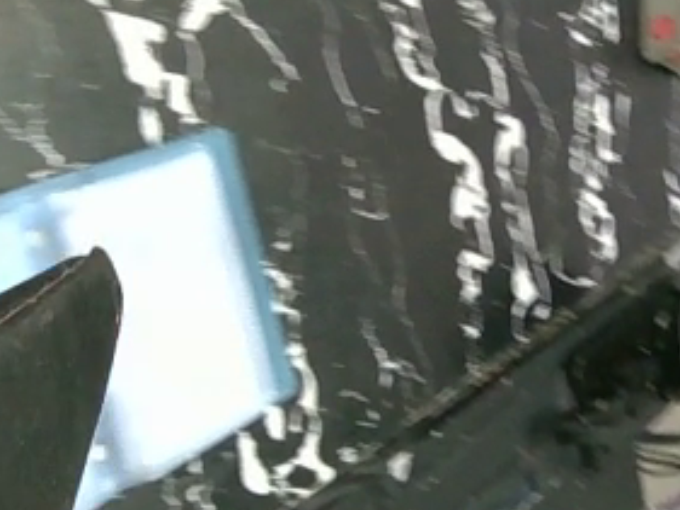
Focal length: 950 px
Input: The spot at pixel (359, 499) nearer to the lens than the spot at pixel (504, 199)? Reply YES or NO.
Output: YES
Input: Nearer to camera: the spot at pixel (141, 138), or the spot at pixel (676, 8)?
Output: spot at pixel (141, 138)
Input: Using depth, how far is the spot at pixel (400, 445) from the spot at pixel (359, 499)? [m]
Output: 0.030
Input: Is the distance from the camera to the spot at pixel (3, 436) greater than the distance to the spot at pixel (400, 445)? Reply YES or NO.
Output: NO
